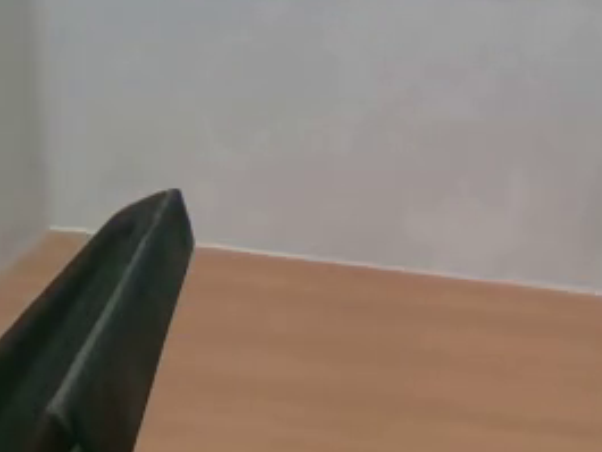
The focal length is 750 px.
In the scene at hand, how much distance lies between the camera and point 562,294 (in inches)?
40.29

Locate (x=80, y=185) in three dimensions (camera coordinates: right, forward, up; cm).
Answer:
(-32.0, 114.1, 5.9)

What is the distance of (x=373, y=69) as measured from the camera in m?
0.989

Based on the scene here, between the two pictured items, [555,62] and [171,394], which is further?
[555,62]

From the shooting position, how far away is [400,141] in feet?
3.346

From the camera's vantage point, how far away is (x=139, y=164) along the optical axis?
1.110 meters

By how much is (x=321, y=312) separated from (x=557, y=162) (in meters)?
0.389

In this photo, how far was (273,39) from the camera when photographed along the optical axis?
1.001m

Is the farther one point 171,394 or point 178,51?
point 178,51

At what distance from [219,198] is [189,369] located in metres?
0.365

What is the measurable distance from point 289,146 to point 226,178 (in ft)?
0.353

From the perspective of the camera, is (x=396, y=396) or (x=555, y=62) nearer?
(x=396, y=396)

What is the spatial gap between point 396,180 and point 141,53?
0.387m

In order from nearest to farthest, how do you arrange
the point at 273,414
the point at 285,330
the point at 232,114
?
the point at 273,414, the point at 285,330, the point at 232,114

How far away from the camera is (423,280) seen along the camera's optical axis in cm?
104.4

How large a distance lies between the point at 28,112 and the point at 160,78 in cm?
18.2

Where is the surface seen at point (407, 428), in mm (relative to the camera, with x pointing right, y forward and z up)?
(105, 711, -199)

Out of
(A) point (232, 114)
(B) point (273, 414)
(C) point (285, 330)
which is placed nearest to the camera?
(B) point (273, 414)

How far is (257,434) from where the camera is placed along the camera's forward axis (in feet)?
2.280

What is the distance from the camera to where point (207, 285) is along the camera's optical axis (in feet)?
3.255

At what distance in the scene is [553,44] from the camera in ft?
3.051

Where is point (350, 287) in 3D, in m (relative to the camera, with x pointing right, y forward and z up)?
(0.069, 1.007, -0.084)

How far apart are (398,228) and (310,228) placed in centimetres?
13.1
